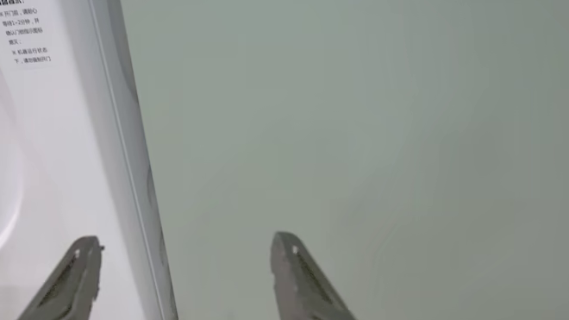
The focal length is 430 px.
Input: Find the distance between the spot at (297,30) and the camera.
a. 60.0 cm
b. 29.5 cm
Output: b
Input: Find the distance between the spot at (235,247) and the camera.
a. 24.8 cm
b. 40.4 cm
c. 66.0 cm
d. 15.2 cm
Output: b
Input: Find the distance between the spot at (346,252) and the camera.
a. 8.3 cm
b. 14.2 cm
c. 41.6 cm
d. 24.3 cm
Output: c
Input: Find the distance between the spot at (67,157) and the camera.
a. 53.3 cm
b. 86.0 cm
c. 33.0 cm
Output: c
Input: Find the distance between the spot at (349,53) and the camera.
a. 7.3 cm
b. 30.8 cm
c. 15.0 cm
Output: b
Input: Find the distance between the spot at (118,210) and the camera.
a. 58.7 cm
b. 36.9 cm
Output: b
Input: If I'm looking through this camera, how far away is the spot at (68,103)?
a. 30.3 cm
b. 49.6 cm
Output: a
Input: Please give distance of the spot at (235,247) from the spot at (346,252).
a. 10.3 cm
b. 5.0 cm
Output: a
